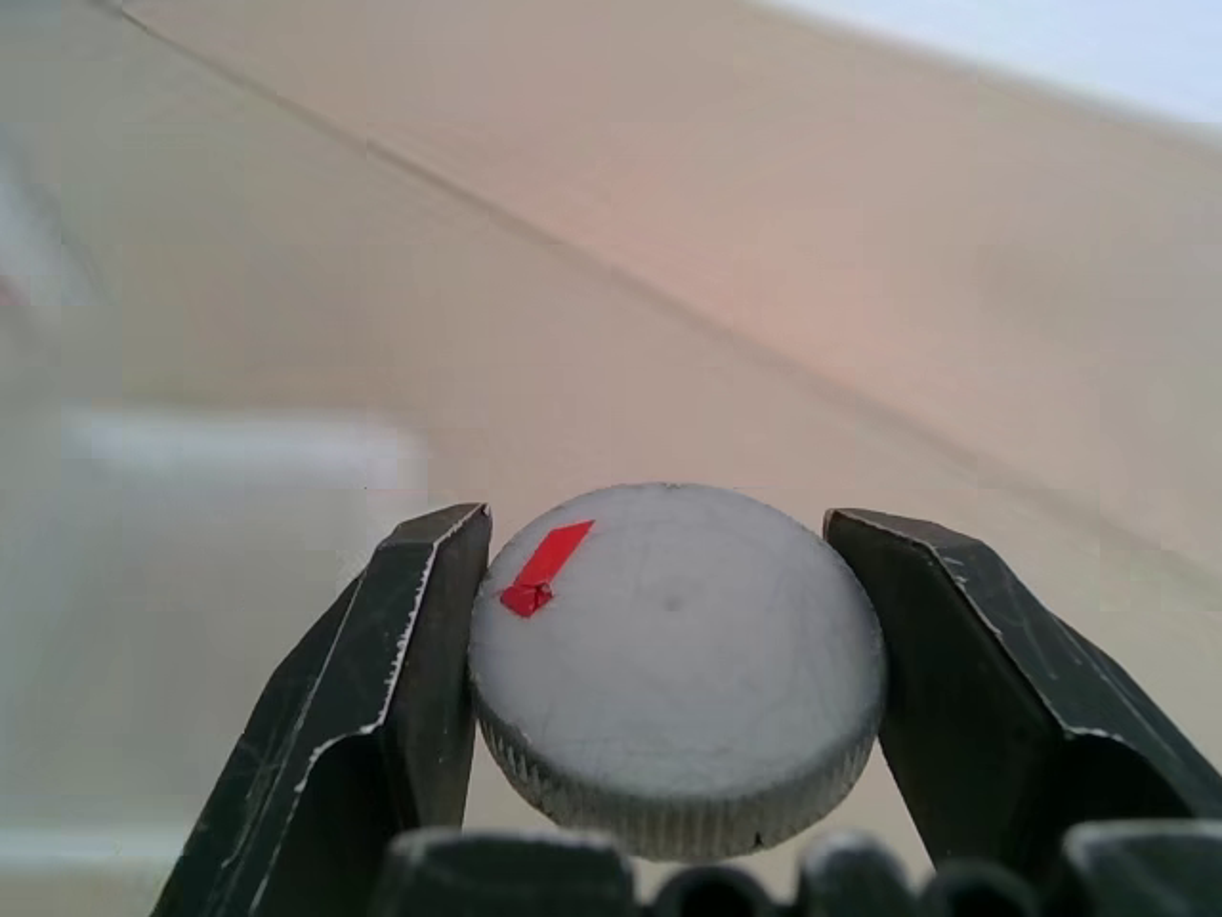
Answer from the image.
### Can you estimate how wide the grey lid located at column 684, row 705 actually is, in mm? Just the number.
43

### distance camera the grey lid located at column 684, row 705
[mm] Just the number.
73

